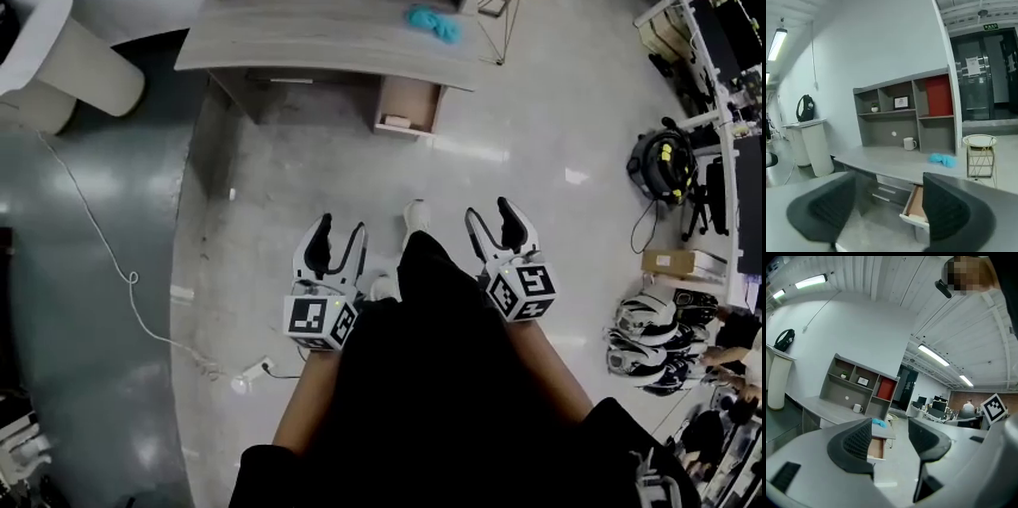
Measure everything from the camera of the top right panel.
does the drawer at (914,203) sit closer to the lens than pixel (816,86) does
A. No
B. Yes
B.
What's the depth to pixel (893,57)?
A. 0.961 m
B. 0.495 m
A.
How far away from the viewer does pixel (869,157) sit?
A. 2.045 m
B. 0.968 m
B.
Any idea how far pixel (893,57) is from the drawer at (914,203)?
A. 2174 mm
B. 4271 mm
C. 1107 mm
C.
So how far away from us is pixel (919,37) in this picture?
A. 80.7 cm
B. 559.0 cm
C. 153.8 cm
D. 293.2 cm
A.
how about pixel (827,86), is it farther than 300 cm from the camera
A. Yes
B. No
B.
